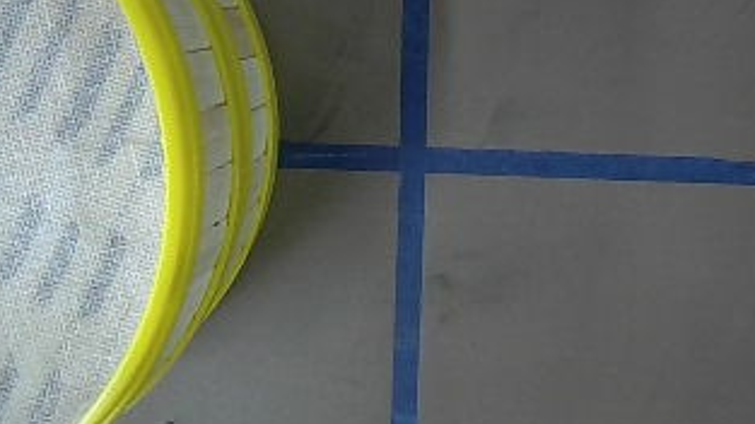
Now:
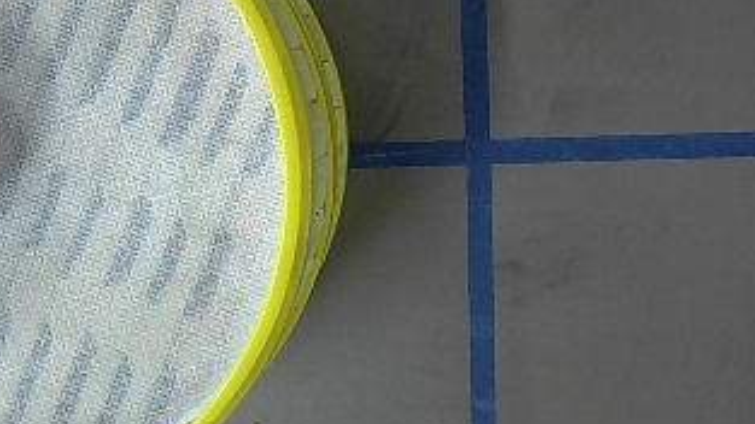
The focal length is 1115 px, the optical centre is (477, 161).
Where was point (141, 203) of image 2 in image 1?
[34, 200]
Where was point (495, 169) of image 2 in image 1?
[429, 179]
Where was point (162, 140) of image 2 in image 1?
[59, 136]
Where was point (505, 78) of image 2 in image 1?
[445, 84]
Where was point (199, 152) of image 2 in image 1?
[97, 151]
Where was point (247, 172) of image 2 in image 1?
[147, 174]
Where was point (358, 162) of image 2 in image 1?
[288, 162]
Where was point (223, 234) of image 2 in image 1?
[118, 238]
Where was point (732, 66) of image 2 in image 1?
[684, 87]
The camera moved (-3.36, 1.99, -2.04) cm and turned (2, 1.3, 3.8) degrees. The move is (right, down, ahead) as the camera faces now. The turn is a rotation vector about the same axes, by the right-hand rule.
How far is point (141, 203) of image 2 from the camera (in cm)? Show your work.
Same point in image 1: (34, 200)
Lens distortion: small
Without the rotation = (34, 200) rotated by (-2, -1.3, -3.8) degrees = (8, 270)
Disparity in x = 8 - 141 = -133 px
Pixels from centre = 8 - 477 = -469 px
Depth = (focal length * move right - pixels from centre * move ahead) / disparity = (1115 * (-3.36) - (-469) * (-2.04)) / (-133) = (-3746.4 - 956.76) / (-133) = -4703.16 / (-133) = 35.4 cm
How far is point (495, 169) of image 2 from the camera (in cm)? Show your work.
Same point in image 1: (429, 179)
Lens distortion: small
Without the rotation = (429, 179) rotated by (-2, -1.3, -3.8) degrees = (406, 222)
Disparity in x = 406 - 495 = -89 px
Pixels from centre = 406 - 477 = -71 px
Depth = (focal length * move right - pixels from centre * move ahead) / disparity = (1115 * (-3.36) - (-71) * (-2.04)) / (-89) = (-3746.4 - 144.84) / (-89) = -3891.24 / (-89) = 43.7 cm
